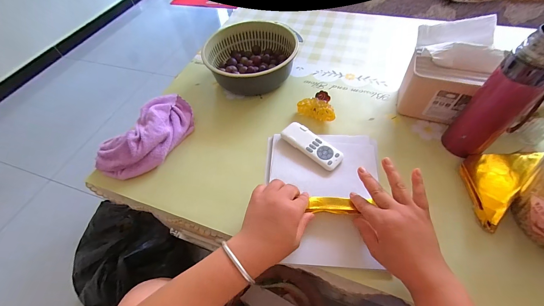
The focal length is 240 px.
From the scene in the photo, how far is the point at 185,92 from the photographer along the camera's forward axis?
23.44 inches

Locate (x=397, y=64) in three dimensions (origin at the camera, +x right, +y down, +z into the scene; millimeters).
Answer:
(316, -222, 609)

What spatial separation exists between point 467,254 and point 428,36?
391mm

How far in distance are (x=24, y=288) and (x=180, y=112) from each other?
1.17m

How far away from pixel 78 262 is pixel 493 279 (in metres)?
1.00

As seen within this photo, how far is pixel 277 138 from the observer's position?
19.27 inches

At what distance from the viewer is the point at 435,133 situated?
480 mm

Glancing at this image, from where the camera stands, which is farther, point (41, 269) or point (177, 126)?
point (41, 269)

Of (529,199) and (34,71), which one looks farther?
(34,71)

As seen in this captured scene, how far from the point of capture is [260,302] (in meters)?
0.60

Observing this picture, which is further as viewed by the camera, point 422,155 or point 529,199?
point 422,155

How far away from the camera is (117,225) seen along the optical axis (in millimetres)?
704

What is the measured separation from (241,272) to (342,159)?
0.26m

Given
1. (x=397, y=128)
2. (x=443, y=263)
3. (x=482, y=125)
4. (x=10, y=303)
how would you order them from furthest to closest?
(x=10, y=303) → (x=397, y=128) → (x=482, y=125) → (x=443, y=263)

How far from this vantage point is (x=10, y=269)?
97.7cm

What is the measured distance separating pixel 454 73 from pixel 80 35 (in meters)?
2.48

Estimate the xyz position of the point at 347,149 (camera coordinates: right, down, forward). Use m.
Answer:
(0.145, -0.007, 0.465)

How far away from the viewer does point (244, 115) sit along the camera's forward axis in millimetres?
566

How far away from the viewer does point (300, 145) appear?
461mm

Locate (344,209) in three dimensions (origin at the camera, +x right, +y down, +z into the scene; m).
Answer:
(0.114, 0.088, 0.381)

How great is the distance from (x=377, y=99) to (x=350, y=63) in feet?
0.47

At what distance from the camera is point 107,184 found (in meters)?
0.46

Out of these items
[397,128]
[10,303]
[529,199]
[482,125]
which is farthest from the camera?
[10,303]
